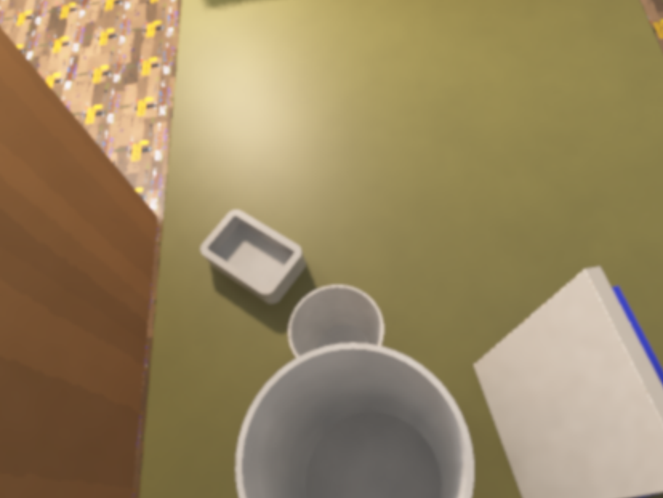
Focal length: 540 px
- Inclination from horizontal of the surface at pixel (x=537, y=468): 74 degrees
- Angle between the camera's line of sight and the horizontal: 62 degrees
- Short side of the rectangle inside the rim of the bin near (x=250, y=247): 4.1 cm
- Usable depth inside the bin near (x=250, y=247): 1.7 cm
